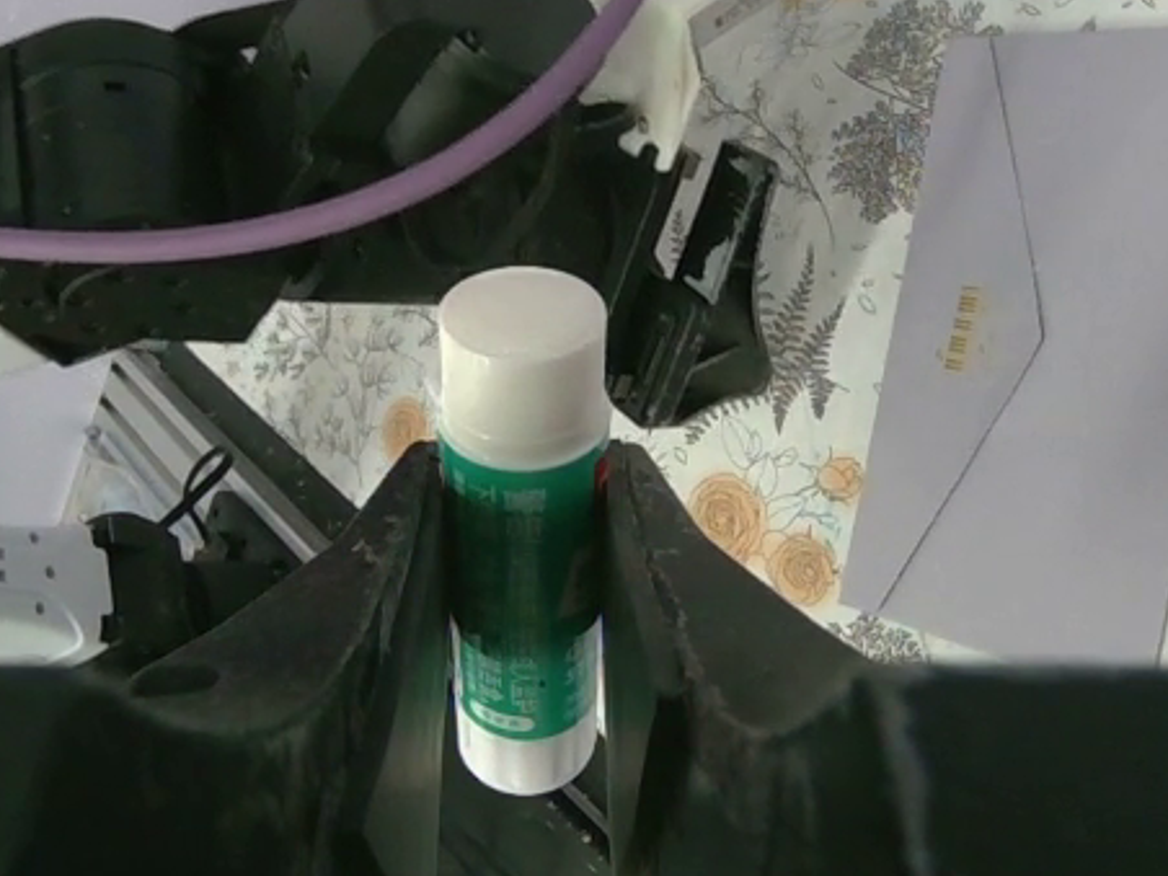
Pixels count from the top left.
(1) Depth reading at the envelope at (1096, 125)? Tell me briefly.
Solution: It's about 38 cm away.
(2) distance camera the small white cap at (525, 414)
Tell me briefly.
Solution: I'd say 12 cm.
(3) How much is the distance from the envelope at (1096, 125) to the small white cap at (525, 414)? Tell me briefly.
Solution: Roughly 34 cm.
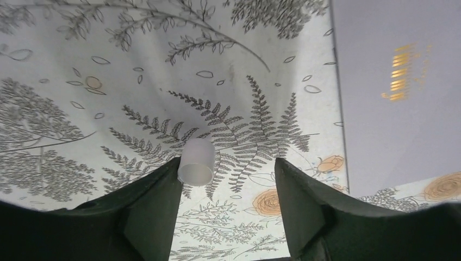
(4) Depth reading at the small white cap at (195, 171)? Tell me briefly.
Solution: It's about 13 cm away.
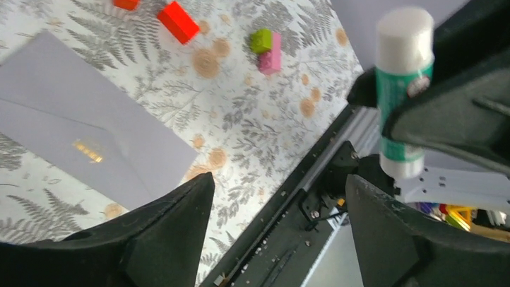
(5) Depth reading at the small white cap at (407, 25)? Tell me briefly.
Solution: It's about 10 cm away.
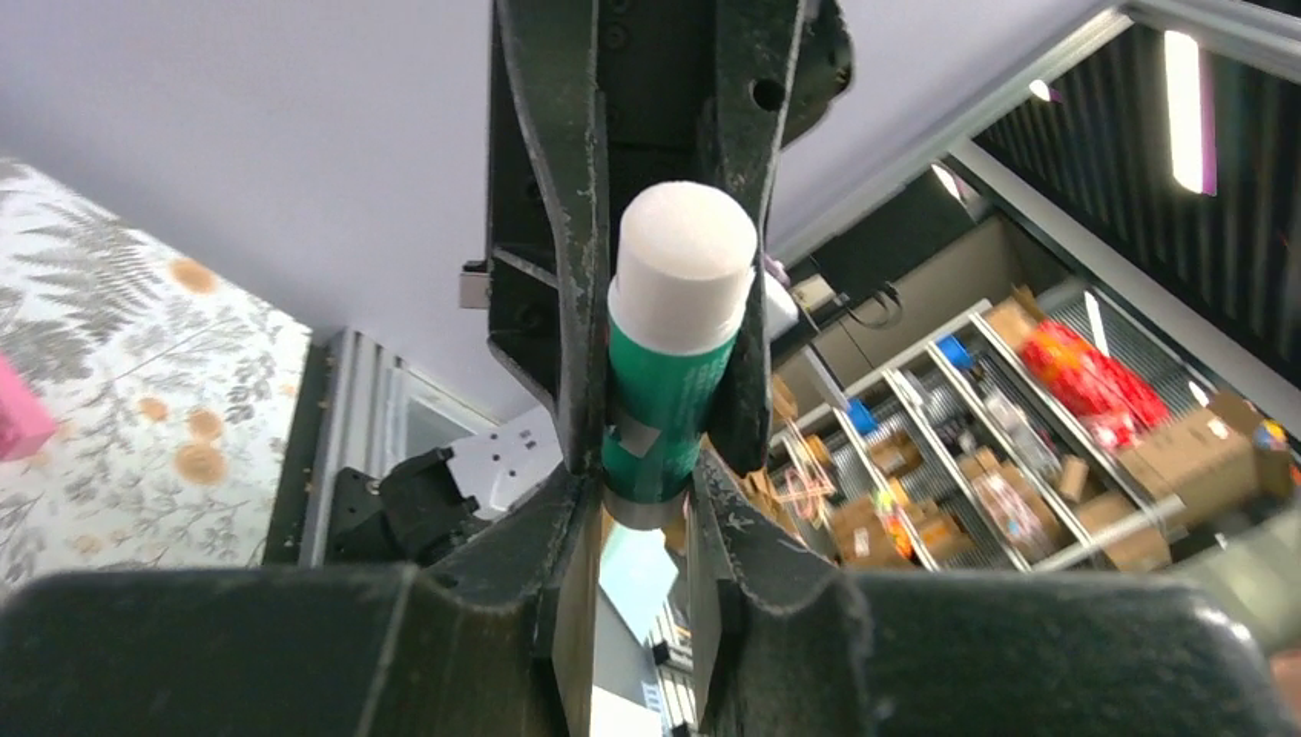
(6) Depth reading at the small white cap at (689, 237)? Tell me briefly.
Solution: It's about 8 cm away.
